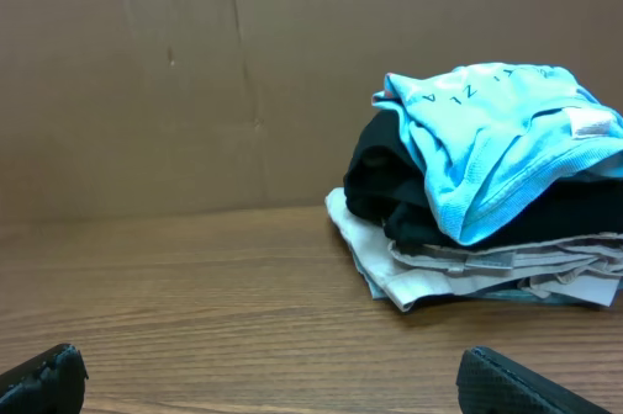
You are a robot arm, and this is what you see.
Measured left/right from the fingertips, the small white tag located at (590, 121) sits 23.1 cm right.
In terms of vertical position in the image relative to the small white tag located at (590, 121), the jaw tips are further down.
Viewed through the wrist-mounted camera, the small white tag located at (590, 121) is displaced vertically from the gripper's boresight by 1.7 cm up.
